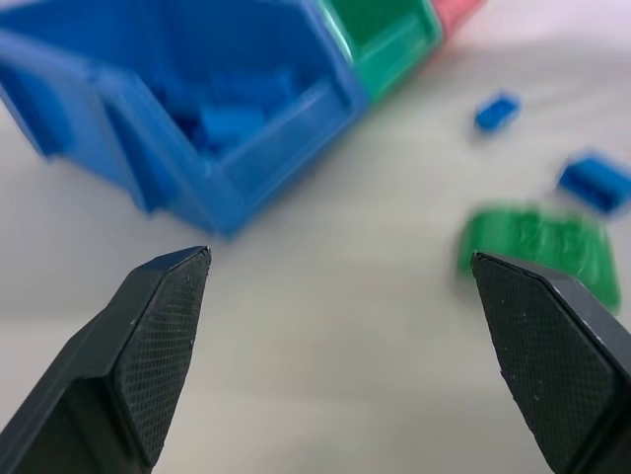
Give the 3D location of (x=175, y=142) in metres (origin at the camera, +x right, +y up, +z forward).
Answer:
(-0.054, 0.037, 0.150)

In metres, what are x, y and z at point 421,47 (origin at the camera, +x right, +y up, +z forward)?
(0.075, 0.135, 0.272)

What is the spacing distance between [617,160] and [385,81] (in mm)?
141

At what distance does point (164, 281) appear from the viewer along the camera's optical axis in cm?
7.3

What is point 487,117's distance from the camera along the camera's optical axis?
24.3 cm

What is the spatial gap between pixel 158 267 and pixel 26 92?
0.186 m

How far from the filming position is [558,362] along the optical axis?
6.7 cm

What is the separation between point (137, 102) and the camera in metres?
0.144

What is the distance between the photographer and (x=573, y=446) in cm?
6.3

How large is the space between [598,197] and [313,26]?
0.168 meters

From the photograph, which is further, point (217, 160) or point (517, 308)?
point (217, 160)

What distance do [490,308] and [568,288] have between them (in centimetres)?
2.2

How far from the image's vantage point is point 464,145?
23.2cm

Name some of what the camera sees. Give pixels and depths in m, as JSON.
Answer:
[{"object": "green block", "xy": [537, 252], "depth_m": 0.155}]

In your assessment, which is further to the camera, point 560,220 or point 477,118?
point 477,118

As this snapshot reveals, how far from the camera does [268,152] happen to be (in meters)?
0.170

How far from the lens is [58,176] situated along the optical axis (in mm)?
230

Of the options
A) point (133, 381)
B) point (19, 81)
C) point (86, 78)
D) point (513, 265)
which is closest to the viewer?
point (133, 381)
